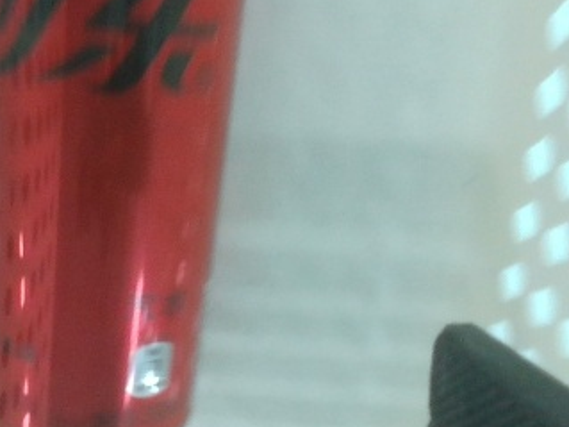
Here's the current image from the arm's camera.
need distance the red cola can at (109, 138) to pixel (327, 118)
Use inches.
Best guess: 3.0 in.
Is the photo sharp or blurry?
The photo is blurry, with soft edges throughout.
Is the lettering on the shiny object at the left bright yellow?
No, the large lettering on it is black.
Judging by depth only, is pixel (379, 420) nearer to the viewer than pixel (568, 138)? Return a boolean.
false
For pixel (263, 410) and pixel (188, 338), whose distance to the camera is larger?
Pixel (263, 410) is farther.
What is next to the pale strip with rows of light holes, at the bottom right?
A dark gripper finger
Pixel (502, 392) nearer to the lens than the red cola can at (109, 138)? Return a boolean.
true
